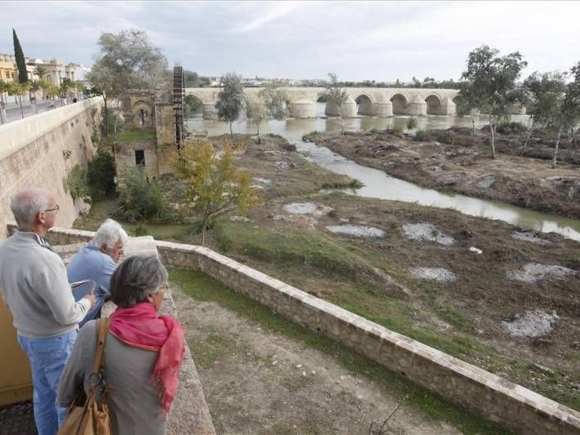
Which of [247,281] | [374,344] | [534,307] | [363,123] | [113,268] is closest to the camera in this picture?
[113,268]

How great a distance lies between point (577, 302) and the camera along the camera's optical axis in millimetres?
9293

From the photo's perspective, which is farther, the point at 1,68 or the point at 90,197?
the point at 1,68

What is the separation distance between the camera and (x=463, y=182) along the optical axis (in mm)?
22363

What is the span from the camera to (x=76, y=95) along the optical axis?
151 ft

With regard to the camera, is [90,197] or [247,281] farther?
[90,197]

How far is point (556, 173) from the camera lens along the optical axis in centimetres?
2322

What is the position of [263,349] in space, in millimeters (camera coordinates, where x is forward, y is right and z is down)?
(5408, -352, 1778)

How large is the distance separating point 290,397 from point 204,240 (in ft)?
27.4

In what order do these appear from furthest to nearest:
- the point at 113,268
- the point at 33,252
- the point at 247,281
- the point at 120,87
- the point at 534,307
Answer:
the point at 120,87 → the point at 534,307 → the point at 247,281 → the point at 113,268 → the point at 33,252

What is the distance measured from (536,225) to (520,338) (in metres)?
11.3

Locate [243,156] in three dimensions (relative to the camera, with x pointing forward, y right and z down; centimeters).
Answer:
(2936, -340, -447)

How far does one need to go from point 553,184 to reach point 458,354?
1804 centimetres

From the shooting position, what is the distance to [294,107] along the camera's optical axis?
6438cm

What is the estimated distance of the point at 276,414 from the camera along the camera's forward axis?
425 centimetres

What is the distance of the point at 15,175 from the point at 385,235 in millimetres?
10647

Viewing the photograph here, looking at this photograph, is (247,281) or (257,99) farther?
(257,99)

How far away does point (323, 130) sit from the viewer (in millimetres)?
51273

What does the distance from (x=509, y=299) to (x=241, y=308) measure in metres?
6.65

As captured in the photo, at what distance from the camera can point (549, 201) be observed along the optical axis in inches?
743

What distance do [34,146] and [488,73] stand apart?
27773mm

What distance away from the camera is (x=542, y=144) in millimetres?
32858

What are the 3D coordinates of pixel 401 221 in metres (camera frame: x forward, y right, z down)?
(15.03, 4.17, 0.15)
